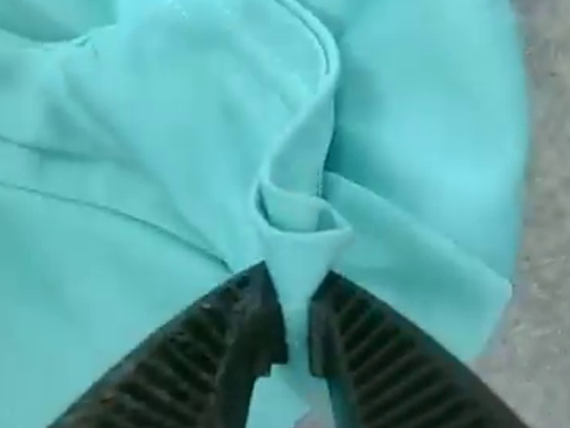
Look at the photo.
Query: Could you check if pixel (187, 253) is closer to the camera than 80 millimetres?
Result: no
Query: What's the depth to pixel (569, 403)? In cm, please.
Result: 20.4 centimetres or so.
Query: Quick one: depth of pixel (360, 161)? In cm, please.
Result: Roughly 17.0 centimetres.
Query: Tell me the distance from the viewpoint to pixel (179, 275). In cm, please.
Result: That's 18.2 centimetres.
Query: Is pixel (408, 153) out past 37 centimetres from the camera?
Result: no
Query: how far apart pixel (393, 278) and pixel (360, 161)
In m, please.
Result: Just about 0.029 metres.
